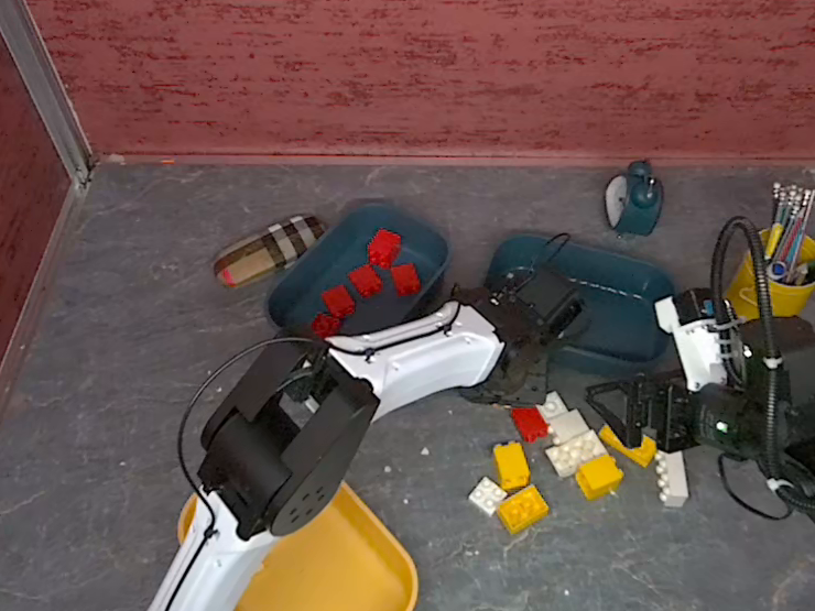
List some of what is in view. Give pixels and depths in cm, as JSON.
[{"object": "red lego", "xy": [384, 247], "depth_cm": 109.8}, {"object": "yellow lego", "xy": [521, 511], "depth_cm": 88.8}, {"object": "yellow lego centre upright", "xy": [511, 465], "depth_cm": 90.0}, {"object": "teal white small bottle", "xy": [633, 199], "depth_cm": 110.3}, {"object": "yellow lego", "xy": [600, 476], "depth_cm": 89.9}, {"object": "white lego small", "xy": [487, 494], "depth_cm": 89.5}]
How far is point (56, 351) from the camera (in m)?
1.032
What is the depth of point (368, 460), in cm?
93.1
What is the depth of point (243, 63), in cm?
113.7
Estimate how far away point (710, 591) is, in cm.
84.4
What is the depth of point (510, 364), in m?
0.731
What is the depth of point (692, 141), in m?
1.265
